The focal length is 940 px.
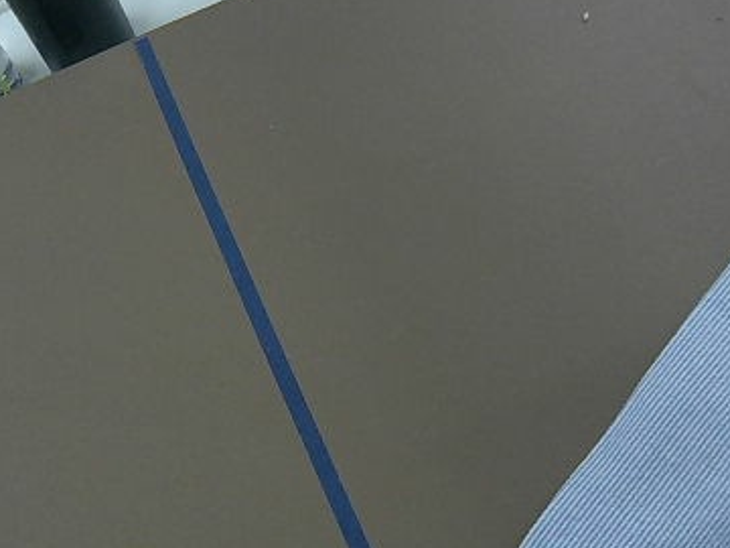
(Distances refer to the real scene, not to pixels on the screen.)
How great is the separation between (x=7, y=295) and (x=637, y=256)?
1.161 feet

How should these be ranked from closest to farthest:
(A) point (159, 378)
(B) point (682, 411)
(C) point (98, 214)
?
(B) point (682, 411) < (A) point (159, 378) < (C) point (98, 214)

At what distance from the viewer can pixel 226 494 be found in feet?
1.564

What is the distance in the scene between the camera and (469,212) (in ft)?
1.749

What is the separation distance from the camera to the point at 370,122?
56.4 cm

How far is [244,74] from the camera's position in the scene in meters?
0.587

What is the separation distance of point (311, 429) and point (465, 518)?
0.298 ft

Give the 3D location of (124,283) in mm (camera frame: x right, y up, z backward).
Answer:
(-137, -5, -534)

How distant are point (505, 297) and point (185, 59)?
0.832ft

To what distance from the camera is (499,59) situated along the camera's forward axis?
574 millimetres

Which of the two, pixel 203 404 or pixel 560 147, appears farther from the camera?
pixel 560 147

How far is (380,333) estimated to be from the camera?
1.664ft

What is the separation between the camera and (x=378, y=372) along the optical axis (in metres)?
0.498

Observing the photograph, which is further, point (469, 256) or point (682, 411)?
point (469, 256)

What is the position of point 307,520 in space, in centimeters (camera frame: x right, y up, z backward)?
(-2.9, -12.4, -46.8)

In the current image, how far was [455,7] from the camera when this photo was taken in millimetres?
594

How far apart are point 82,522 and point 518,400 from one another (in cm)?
23.4

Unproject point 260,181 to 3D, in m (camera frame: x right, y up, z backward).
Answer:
(-0.061, 0.054, -0.554)

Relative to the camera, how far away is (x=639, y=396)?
0.478 m

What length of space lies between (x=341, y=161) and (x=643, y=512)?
25.4cm

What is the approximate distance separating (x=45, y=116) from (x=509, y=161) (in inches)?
11.30

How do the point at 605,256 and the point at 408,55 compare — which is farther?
the point at 408,55

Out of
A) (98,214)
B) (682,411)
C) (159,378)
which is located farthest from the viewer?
(98,214)
